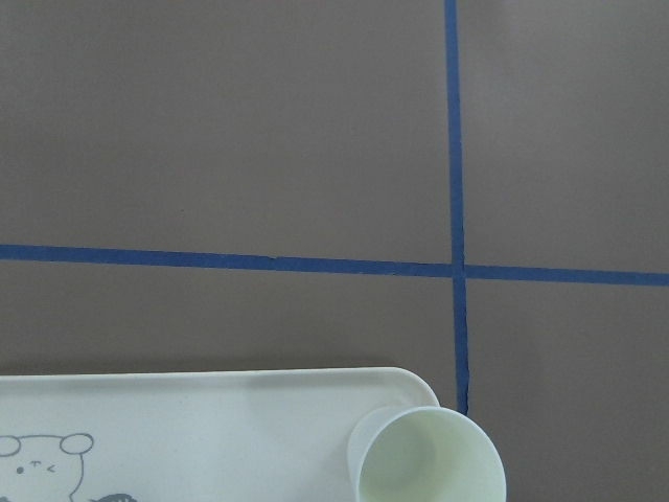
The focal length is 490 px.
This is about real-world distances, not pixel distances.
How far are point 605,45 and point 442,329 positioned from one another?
0.280 metres

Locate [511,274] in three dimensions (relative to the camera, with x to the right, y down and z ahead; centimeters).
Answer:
(12.9, 1.5, 35.6)

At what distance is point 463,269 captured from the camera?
0.351 metres

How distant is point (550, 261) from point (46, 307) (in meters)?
0.349

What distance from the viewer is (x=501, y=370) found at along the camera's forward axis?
1.120 ft

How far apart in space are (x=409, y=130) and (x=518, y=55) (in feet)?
0.382

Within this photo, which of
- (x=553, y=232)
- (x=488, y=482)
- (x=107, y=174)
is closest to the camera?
(x=488, y=482)

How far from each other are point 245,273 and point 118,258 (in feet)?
0.271

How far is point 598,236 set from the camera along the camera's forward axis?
0.371 metres

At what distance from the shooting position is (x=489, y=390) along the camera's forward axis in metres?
0.338

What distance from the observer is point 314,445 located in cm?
31.3

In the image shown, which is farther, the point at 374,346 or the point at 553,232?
the point at 553,232

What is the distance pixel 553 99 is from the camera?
0.388 metres

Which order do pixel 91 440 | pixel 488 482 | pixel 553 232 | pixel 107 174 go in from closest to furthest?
pixel 488 482
pixel 91 440
pixel 107 174
pixel 553 232

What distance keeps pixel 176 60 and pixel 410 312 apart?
9.68 inches

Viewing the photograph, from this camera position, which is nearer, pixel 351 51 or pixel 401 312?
pixel 401 312

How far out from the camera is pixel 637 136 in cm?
39.2

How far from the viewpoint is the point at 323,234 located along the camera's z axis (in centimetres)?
34.1

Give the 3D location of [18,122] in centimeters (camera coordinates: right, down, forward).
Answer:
(-21.3, -8.8, 32.6)

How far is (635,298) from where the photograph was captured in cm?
36.6

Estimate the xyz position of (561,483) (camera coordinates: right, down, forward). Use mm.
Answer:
(156, 158, 333)

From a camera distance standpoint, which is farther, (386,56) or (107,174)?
(386,56)

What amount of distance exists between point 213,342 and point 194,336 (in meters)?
0.013
